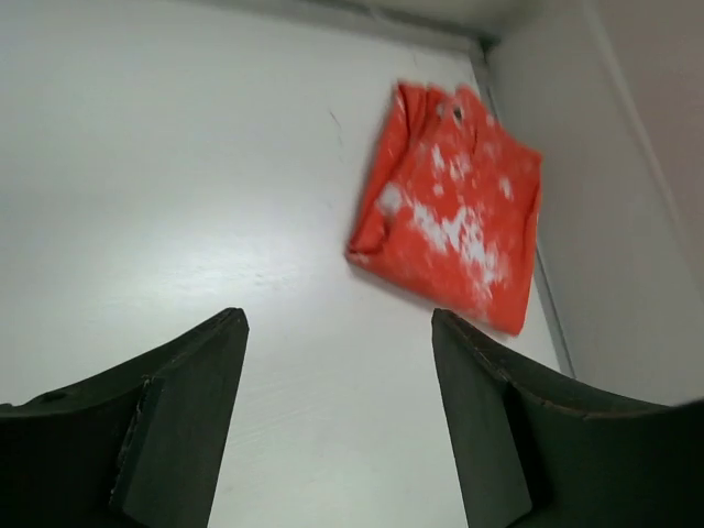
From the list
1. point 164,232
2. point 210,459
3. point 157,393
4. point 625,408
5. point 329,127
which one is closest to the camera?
point 625,408

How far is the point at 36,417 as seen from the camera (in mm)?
54

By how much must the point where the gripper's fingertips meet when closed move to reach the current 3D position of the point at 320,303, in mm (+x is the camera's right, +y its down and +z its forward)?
(-28, 16, 269)

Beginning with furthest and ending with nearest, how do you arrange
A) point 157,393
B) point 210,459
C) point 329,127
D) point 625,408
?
point 329,127, point 210,459, point 157,393, point 625,408

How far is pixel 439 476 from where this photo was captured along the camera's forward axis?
17.30 inches

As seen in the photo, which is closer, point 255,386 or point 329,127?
point 255,386

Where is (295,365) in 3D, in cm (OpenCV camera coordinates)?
(-5.4, 8.7, 39.1)

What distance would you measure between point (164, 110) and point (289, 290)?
199 mm

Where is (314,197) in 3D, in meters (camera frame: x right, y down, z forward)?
(-0.042, -0.075, 0.443)

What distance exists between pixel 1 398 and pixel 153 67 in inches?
11.64

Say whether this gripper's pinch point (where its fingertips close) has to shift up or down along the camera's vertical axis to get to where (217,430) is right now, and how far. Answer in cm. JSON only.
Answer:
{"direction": "down", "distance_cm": 2.8}

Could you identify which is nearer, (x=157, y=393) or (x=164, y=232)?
(x=157, y=393)

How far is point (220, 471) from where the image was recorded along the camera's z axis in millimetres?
339

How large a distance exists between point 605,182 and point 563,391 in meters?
0.608

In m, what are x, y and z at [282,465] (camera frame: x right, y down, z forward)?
(-0.062, 0.166, 0.364)

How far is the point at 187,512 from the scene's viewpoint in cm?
9.8

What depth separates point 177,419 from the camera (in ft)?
0.305

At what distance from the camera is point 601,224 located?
0.593m

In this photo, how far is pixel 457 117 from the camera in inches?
20.52

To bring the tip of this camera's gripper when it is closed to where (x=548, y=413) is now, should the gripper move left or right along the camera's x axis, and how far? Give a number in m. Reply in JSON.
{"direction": "right", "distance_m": 0.033}

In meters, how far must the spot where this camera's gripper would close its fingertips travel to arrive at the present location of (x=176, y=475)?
0.072

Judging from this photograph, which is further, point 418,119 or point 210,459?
point 418,119

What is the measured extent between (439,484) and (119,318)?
341 mm

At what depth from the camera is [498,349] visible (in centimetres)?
10.4

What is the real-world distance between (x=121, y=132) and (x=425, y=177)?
30.0cm

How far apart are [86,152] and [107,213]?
54mm

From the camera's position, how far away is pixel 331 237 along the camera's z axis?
0.442 meters
